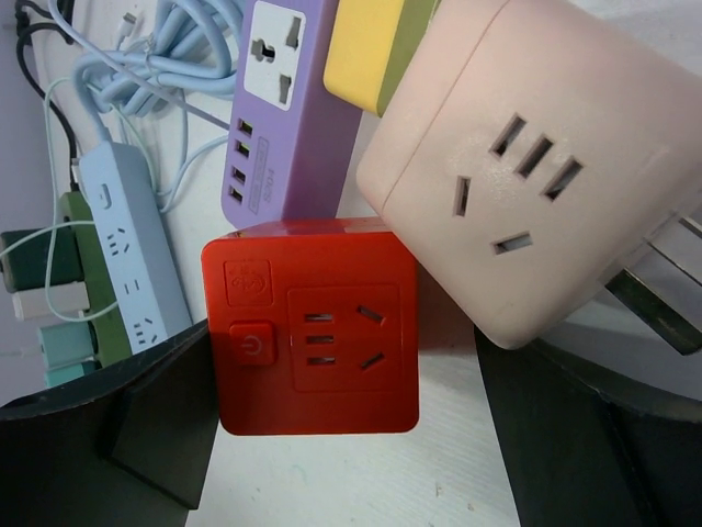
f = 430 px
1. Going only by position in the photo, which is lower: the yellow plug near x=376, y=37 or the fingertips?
The fingertips.
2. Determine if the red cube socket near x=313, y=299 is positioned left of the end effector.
Yes.
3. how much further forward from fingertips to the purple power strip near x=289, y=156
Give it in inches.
2.3 in.
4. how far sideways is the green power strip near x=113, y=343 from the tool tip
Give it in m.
0.259 m left.
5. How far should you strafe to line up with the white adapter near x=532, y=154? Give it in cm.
3.2 cm right.
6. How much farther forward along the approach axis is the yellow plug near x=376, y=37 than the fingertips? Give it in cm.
5.7 cm.
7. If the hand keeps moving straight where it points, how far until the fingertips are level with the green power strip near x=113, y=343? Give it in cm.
14.8 cm.
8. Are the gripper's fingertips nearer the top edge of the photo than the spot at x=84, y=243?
No.
